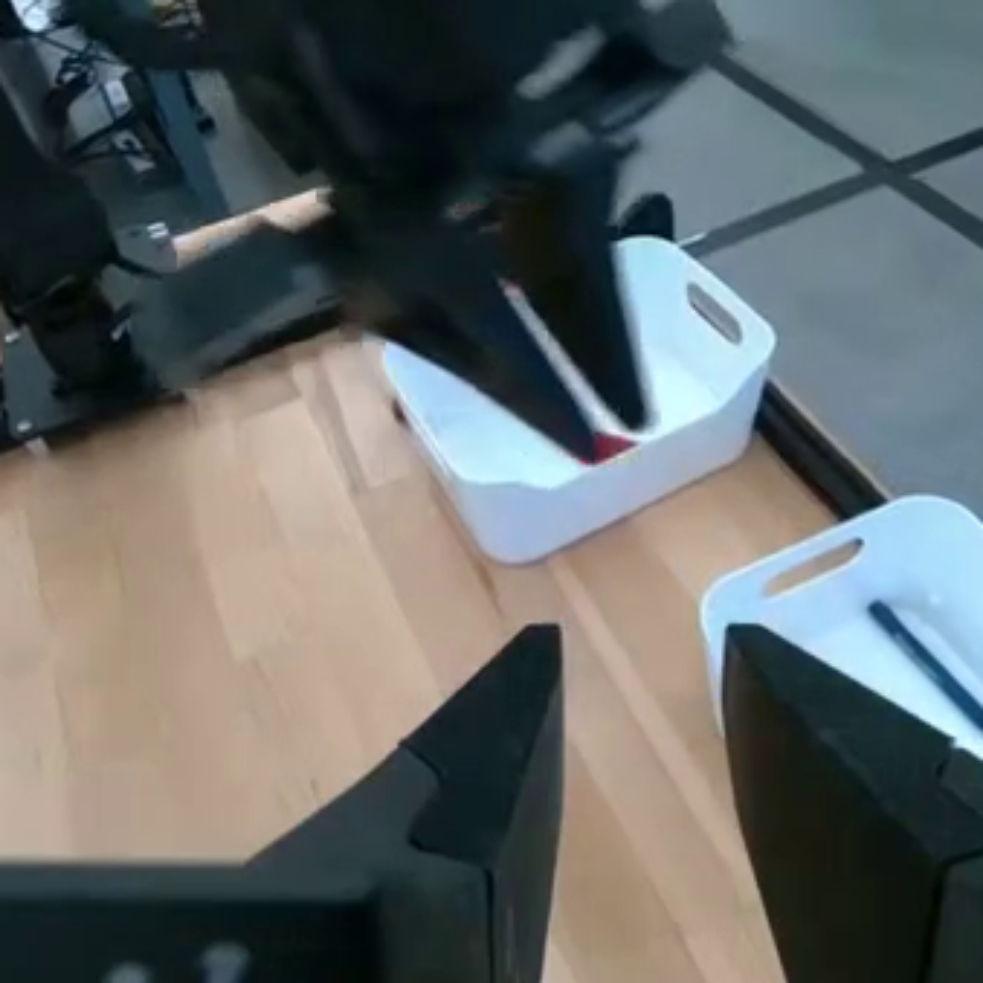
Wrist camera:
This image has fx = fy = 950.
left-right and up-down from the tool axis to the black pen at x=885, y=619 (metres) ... 0.162 right, 0.164 down
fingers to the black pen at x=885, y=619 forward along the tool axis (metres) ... 0.335
